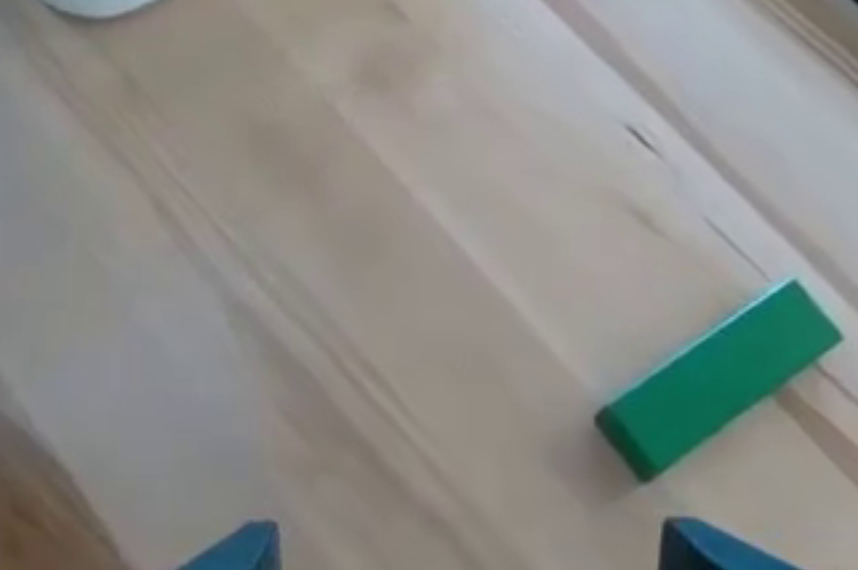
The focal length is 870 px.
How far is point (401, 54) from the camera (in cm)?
29.8
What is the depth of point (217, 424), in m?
0.251
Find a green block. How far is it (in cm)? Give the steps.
Pixel: (720, 379)
Opposite edges: (616, 450), (818, 306)
Apparent span = √((818 − 616)² + (450 − 306)²) = 248 px
Real span ≈ 7.7 cm
Distance = focal length × real span / apparent span = 870 × 7.7 / 248 = 27.0 cm
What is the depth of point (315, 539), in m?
0.242
